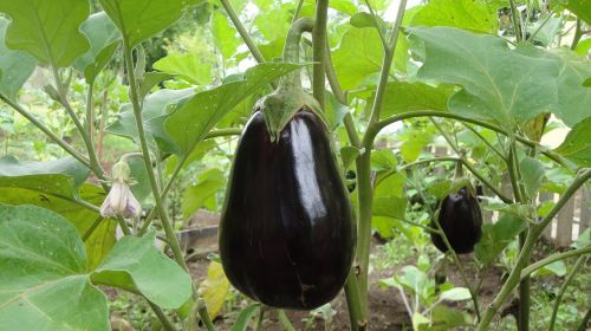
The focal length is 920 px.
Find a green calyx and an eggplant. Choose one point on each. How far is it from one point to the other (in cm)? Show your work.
Green calyx: at (290, 88), depth ≈ 79.1 cm
Eggplant: at (286, 216), depth ≈ 73.7 cm
Difference across the image ≈ 10.8 cm
Depth difference = 79.1 − 73.7 = 5.4 cm
Total distance = √(difference across the image² + depth difference²) = √(10.8² + 5.4²) = 12.1 cm
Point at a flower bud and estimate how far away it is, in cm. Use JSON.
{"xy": [121, 195], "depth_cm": 82.3}
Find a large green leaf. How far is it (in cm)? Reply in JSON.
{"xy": [488, 76], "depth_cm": 84.4}
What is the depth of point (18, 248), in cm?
67.9
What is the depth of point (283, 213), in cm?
73.9
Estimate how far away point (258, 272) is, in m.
0.75
